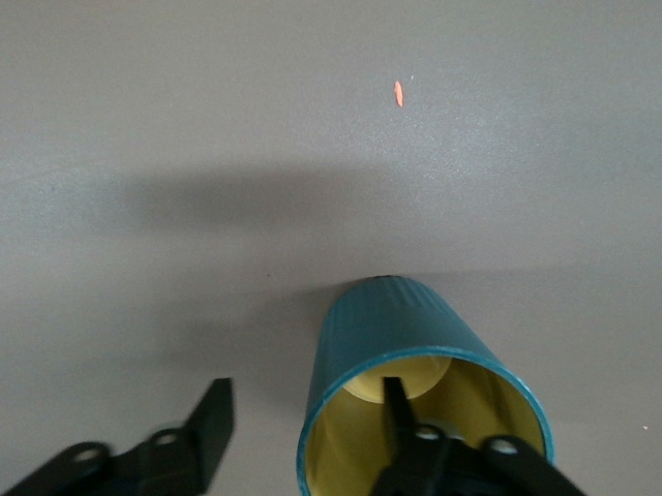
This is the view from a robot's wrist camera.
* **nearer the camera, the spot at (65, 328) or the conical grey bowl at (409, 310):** Not visible.
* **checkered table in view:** N.
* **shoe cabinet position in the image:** Not in the image.
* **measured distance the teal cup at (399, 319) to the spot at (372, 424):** 0.082 m.
